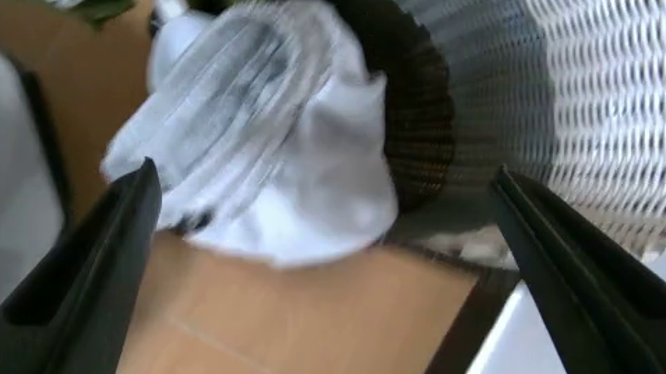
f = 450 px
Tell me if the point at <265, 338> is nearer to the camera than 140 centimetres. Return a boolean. true
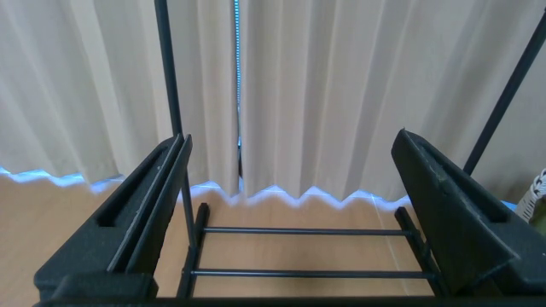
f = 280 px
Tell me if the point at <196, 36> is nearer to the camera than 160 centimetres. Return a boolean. true
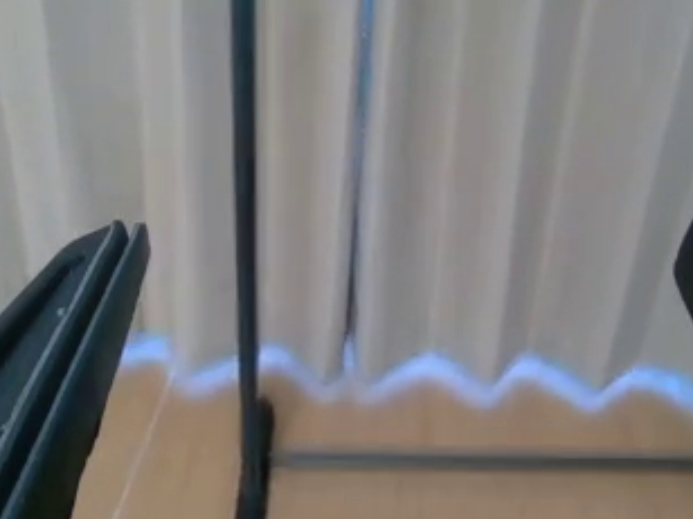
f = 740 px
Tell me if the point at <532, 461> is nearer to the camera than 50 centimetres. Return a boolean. false
